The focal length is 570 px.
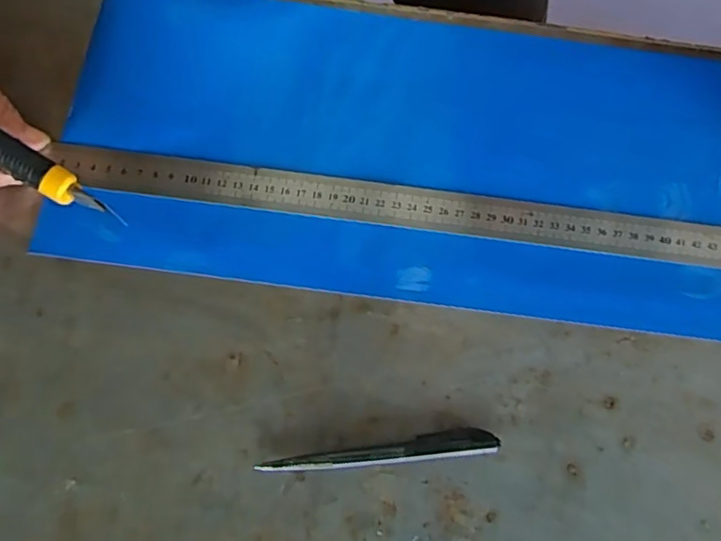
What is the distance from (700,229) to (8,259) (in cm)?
42.9

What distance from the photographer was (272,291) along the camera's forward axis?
1.116 feet

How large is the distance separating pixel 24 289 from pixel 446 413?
0.841 ft

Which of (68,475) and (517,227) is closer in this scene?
(68,475)

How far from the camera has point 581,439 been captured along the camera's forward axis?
0.321 m

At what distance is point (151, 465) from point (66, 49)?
278 mm

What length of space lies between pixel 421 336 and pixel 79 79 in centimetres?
28.0

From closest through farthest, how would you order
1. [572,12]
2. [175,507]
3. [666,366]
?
[175,507] < [666,366] < [572,12]

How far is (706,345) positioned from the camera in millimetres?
339

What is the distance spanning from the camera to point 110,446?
0.316 m

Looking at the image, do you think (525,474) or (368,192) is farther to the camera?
(368,192)

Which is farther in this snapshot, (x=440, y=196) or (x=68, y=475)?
(x=440, y=196)

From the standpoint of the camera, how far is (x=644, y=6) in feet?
1.865

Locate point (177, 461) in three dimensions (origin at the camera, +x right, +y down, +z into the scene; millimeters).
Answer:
(-100, 104, 314)

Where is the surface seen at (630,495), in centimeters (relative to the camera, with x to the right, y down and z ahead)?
(14.9, 12.4, 31.3)

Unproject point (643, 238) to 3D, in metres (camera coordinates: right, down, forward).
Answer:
(0.177, -0.020, 0.355)

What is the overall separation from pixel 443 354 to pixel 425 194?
0.334ft

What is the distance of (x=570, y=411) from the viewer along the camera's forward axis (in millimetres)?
326

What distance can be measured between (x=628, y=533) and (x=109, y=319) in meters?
0.313

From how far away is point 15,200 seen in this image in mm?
360

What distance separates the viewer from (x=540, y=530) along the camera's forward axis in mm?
309

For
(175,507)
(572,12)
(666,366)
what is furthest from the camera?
(572,12)

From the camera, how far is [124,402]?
12.70 inches
